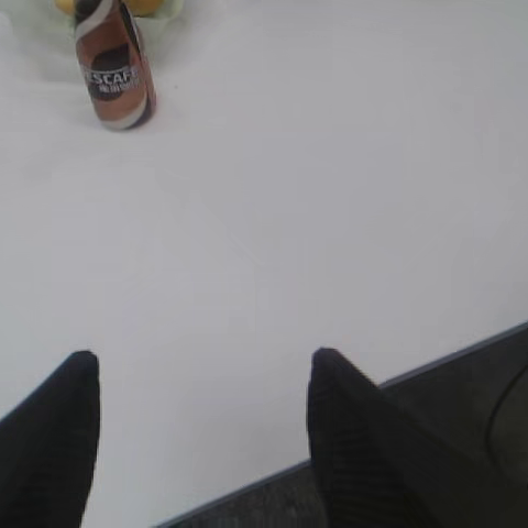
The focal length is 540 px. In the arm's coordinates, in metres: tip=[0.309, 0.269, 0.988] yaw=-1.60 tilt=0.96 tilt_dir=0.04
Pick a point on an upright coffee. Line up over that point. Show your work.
Upright coffee: pixel (116, 66)
Going straight down, the gripper lands at: (232, 527)
Offset right in the image: about -0.084 m
Offset up in the image: about 0.327 m
Image right, in the arm's axes = (cos(yaw), sin(yaw)) = (cos(-1.60), sin(-1.60)) = (-0.029, -1.000)
Image up, in the arm's axes = (-sin(yaw), cos(yaw)) = (1.000, -0.029)
Move = offset right * image right + offset up * image up = -0.084 * (-0.029, -1.000) + 0.327 * (1.000, -0.029) = (0.329, 0.075) m
Goal = tip + move = (0.309, 0.269) + (0.329, 0.075) = (0.638, 0.344) m
Length of the move = sqrt(0.329^2 + 0.075^2) = 0.337 m
Lined up already (within 0.02 m)? 0.337 >= 0.02, so no
